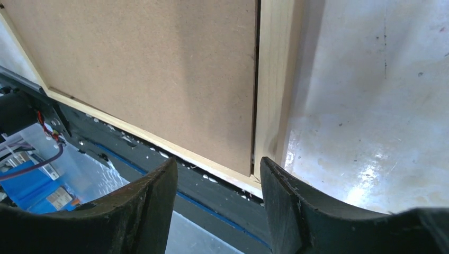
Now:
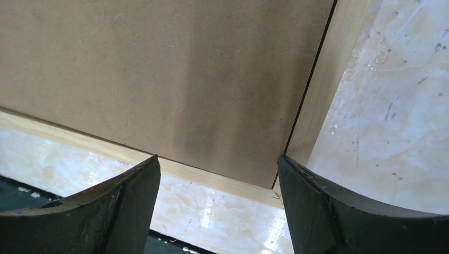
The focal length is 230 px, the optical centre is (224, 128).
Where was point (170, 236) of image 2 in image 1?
[191, 162]
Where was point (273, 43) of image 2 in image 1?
out of view
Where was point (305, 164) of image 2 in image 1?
[307, 77]
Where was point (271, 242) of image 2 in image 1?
hidden
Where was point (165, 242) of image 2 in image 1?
[189, 167]
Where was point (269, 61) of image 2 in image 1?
out of view
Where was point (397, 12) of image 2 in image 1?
out of view
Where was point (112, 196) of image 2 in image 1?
on the gripper
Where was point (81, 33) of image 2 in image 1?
out of view
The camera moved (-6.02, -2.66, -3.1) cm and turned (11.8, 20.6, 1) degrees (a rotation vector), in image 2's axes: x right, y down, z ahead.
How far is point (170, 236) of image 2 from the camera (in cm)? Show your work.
Same point in image 1: (191, 162)
Lens distortion: small
Without the rotation = (191, 162) rotated by (-11.8, -20.6, -1) degrees = (94, 223)
Disparity in x = 94 - 170 = -76 px
Pixels from centre = 94 - 224 = -130 px
Depth = (focal length * move right - pixels from centre * move ahead) / disparity = (230 * (-6.02) - (-130) * (-3.1)) / (-76) = (-1384.6 - 403) / (-76) = -1787.6 / (-76) = 23.5 cm
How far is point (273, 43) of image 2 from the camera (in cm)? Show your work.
Same point in image 1: out of view, so can't triangulate
Depth by eye ~ 13.5 cm
